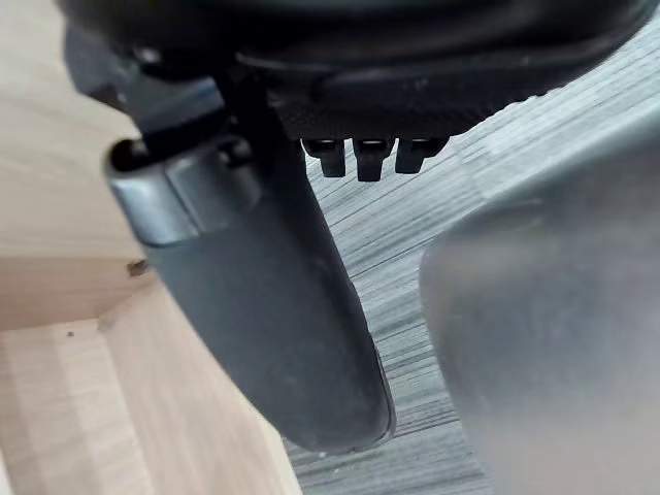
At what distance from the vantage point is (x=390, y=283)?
60.5cm

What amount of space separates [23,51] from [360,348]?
361 millimetres

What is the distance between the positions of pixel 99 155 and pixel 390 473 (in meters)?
0.678

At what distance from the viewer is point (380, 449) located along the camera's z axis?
1.920ft

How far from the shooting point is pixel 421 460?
56.0cm

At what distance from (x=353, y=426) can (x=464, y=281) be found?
0.141 feet

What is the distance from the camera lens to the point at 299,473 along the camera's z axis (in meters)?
0.631

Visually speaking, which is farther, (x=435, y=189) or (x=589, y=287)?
(x=435, y=189)

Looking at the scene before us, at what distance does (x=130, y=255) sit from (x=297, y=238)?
0.580 meters

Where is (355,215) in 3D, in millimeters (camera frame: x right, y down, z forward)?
(39, -72, 640)

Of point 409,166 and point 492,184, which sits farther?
point 492,184

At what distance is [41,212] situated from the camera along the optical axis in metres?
0.369

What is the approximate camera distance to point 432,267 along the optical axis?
7.6 cm

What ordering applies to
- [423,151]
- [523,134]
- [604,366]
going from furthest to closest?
[523,134], [423,151], [604,366]

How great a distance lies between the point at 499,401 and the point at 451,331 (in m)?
0.017

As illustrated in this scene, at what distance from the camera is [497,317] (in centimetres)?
6.8

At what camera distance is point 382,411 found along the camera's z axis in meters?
0.078

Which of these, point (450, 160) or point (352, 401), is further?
point (450, 160)

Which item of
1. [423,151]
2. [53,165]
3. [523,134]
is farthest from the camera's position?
[523,134]

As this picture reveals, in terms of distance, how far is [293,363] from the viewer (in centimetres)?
6.2

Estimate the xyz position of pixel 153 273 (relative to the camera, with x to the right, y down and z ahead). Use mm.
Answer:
(-352, 46, 600)

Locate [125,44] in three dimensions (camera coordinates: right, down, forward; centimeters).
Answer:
(-2.8, -2.7, 4.1)

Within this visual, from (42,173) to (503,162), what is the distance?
2.150 ft
